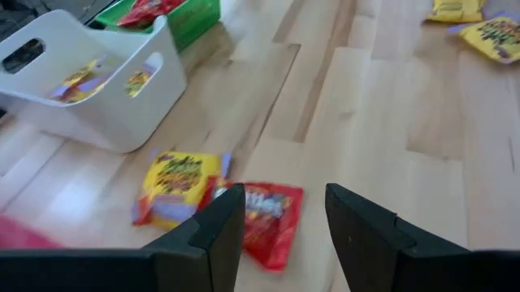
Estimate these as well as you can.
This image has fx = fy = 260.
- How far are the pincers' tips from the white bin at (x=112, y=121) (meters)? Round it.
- About 0.20 m
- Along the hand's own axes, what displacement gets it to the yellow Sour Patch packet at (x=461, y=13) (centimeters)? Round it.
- 22 cm right / 10 cm up / 25 cm forward
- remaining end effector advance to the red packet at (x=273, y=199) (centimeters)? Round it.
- About 9 cm
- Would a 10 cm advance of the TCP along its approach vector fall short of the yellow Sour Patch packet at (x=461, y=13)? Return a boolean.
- True
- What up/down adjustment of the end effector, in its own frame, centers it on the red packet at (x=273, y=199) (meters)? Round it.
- 0.06 m down
